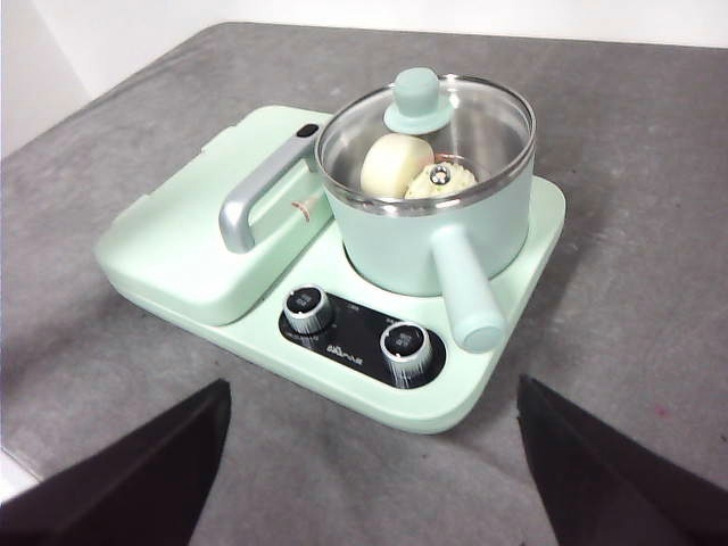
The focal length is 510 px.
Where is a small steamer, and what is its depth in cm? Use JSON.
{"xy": [438, 233], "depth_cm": 33.2}
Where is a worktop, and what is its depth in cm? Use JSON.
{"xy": [637, 228], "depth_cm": 46.2}
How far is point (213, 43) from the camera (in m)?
0.957
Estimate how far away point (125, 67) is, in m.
1.324
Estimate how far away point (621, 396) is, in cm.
36.0
